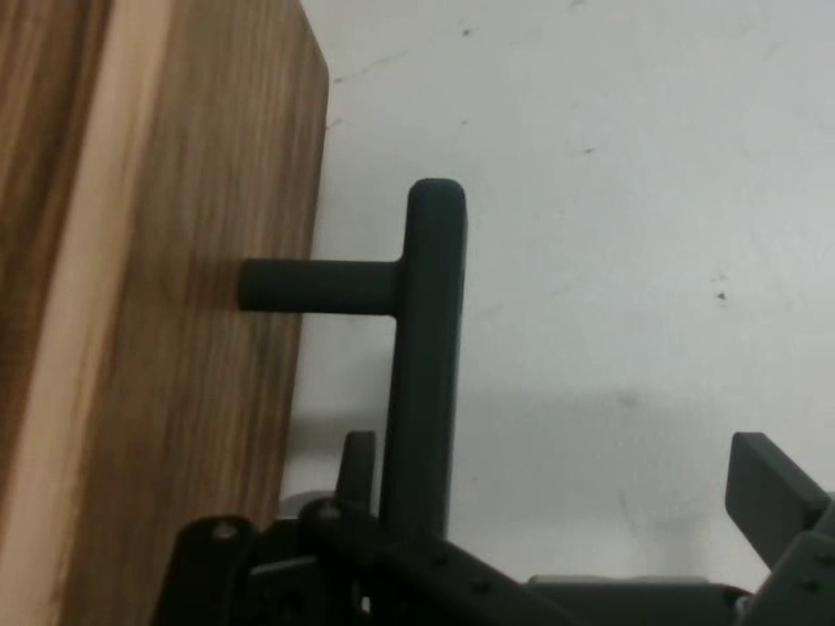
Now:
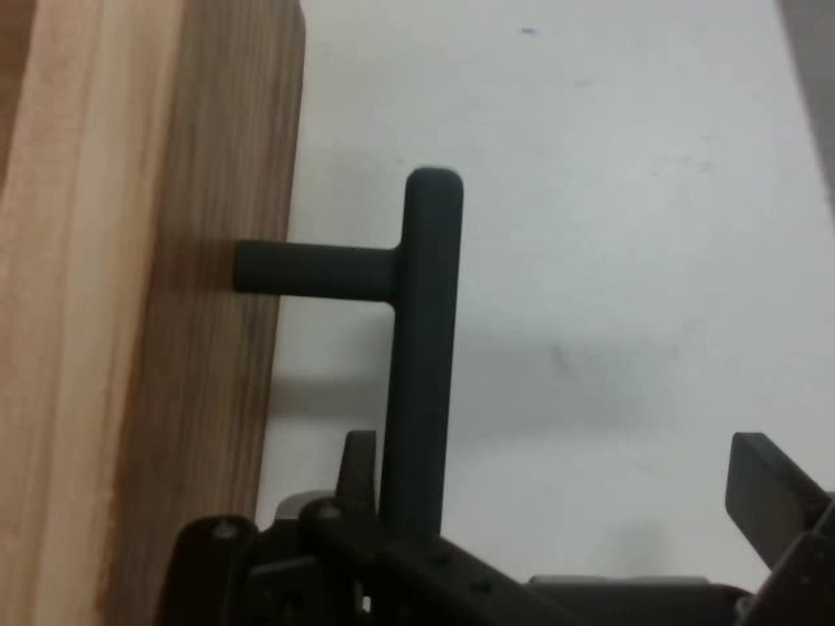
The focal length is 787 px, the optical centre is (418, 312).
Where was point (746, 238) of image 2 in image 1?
out of view
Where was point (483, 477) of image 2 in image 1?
out of view
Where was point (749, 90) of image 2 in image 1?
out of view
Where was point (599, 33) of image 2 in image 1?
out of view
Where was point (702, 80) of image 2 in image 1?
out of view
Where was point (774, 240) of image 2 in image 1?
out of view
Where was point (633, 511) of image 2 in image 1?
out of view
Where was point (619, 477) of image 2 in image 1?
out of view
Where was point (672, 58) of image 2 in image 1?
out of view
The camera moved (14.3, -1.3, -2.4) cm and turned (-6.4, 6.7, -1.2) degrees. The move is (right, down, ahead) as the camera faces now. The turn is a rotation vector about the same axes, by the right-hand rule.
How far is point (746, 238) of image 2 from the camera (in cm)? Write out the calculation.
Same point in image 1: out of view, so can't triangulate
Depth by eye ≈ 25.8 cm
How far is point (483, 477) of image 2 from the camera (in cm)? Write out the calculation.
Same point in image 1: out of view, so can't triangulate
Depth by eye ≈ 25.2 cm
